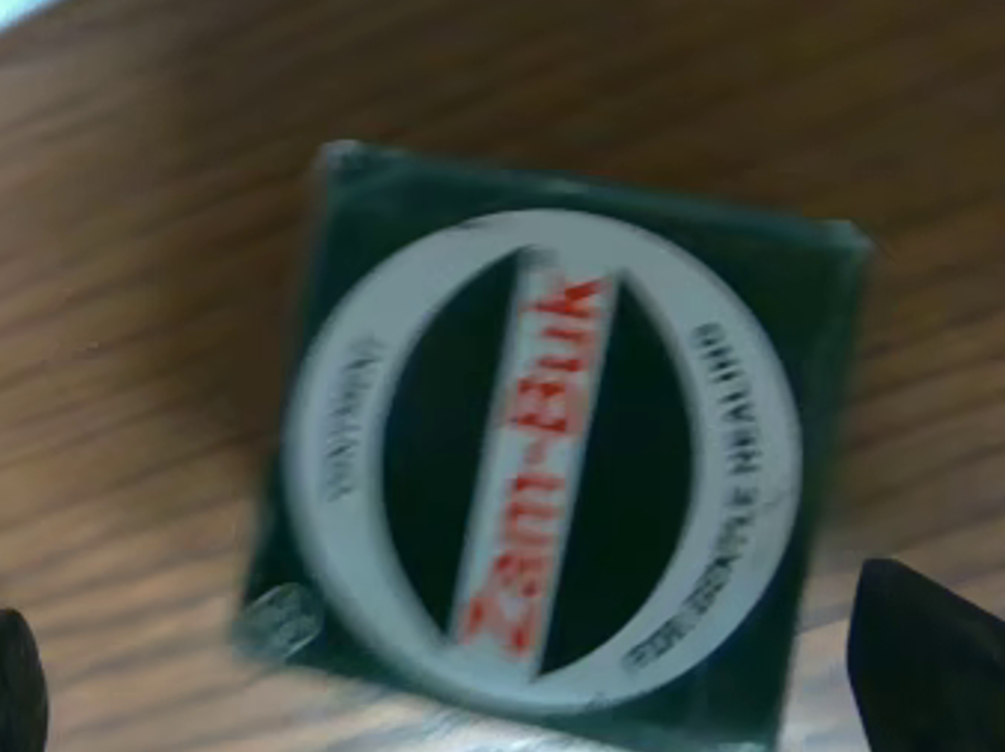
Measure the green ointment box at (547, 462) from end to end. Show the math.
Physical span ≈ 5.8 cm
Opposite edges: (284, 414), (816, 513)
Apparent span = √((816 - 284)² + (513 - 414)²) = 541 px
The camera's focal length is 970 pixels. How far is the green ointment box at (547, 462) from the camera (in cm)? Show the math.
Depth = focal length · physical span / apparent span = 970 · 5.8 / 541 = 10.4 cm
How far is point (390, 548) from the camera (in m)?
0.107
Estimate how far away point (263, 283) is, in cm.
13.8
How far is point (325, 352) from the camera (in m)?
0.109
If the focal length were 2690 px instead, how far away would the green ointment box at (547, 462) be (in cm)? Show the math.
Depth = focal length · physical span / apparent span = 2690 · 5.8 / 541 = 28.8 cm
